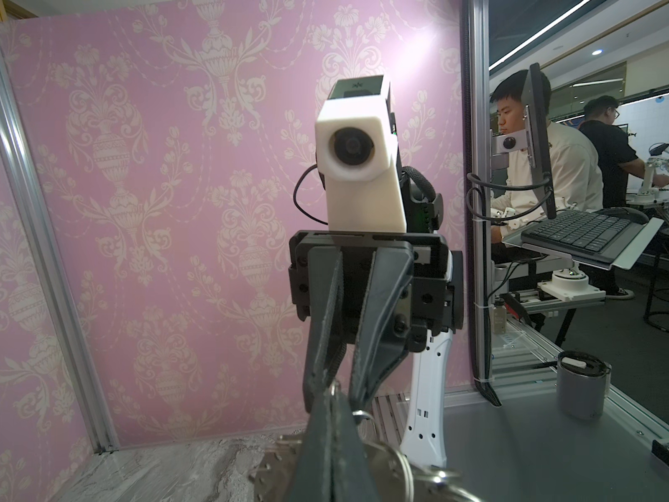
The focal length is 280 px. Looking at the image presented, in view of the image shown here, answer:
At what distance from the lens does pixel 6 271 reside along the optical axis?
58.2 centimetres

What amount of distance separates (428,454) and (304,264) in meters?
0.39

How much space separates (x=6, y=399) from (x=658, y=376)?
9.421ft

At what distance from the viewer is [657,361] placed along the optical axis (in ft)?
6.00

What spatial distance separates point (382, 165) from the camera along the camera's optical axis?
0.472 feet

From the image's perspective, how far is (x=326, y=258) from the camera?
6.37 inches

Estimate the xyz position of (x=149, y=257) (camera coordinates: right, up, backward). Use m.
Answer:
(-0.450, -0.013, -0.679)

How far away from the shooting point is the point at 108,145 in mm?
624

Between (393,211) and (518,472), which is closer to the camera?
(393,211)

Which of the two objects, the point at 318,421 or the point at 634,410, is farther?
the point at 634,410

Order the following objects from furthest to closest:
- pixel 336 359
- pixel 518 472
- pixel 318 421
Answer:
pixel 518 472
pixel 336 359
pixel 318 421

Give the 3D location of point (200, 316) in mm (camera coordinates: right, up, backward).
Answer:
(-339, -154, -714)

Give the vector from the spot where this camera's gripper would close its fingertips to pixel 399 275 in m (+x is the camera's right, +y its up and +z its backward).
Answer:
(0.036, 0.038, -0.053)

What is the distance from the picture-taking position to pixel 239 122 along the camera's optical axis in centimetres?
62.1

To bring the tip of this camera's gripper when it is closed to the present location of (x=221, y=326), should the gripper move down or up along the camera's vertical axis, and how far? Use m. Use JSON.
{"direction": "down", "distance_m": 0.131}

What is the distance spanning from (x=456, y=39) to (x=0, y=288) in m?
1.06

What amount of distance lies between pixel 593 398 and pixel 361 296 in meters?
0.73

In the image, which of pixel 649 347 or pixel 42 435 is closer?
pixel 42 435

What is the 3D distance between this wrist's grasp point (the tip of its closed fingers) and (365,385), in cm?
2.3

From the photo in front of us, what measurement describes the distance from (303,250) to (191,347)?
0.69 metres

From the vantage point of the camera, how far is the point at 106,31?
57.7 cm

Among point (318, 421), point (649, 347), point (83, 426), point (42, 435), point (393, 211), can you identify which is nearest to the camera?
point (318, 421)

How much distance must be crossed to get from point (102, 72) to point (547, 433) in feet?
3.91

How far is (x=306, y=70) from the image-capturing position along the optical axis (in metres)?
0.60

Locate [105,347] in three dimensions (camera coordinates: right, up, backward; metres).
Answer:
(-0.591, -0.230, -0.723)

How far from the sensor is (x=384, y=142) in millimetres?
136

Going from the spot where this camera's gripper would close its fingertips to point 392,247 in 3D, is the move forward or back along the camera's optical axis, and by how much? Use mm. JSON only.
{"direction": "forward", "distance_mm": 70}
